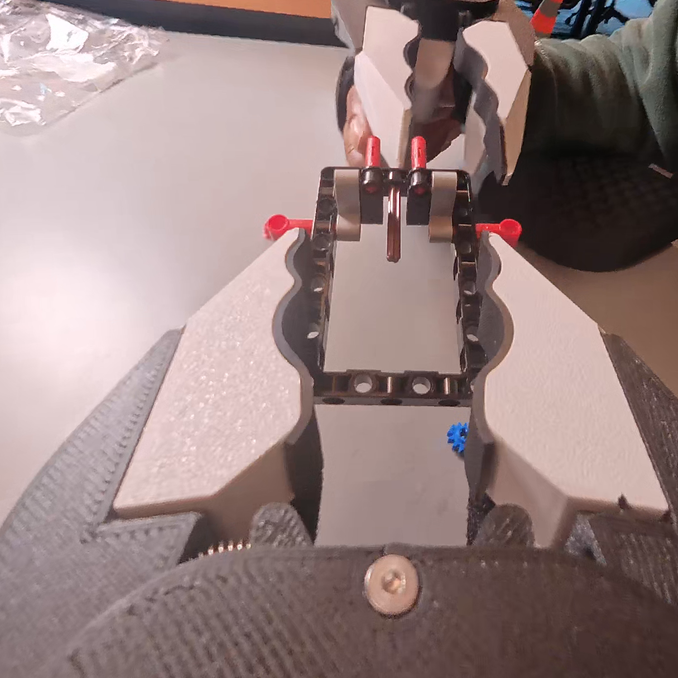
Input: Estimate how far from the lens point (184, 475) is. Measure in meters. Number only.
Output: 0.072
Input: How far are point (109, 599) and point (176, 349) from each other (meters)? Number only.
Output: 0.043
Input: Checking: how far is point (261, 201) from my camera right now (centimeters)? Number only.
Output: 31.7
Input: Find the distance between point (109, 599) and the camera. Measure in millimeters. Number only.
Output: 61
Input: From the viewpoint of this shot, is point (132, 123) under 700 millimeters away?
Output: Yes.
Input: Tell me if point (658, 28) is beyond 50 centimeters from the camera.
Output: No.
